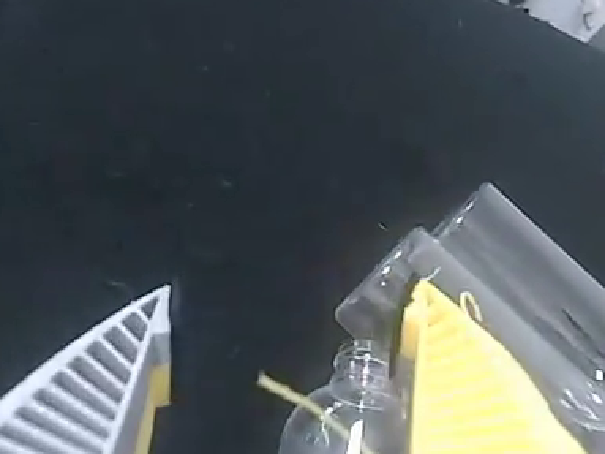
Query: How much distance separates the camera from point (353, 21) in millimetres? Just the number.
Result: 373
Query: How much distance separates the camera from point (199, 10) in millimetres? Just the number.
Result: 331
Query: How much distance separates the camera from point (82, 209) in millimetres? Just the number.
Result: 243
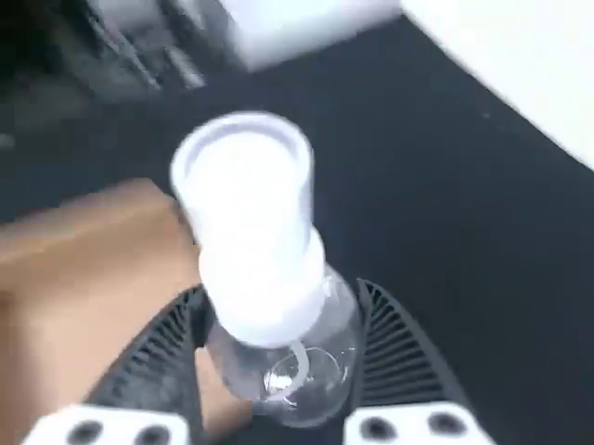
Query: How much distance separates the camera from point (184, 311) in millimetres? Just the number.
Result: 110
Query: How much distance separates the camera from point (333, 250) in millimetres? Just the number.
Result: 315
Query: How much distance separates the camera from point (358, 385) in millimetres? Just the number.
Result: 85
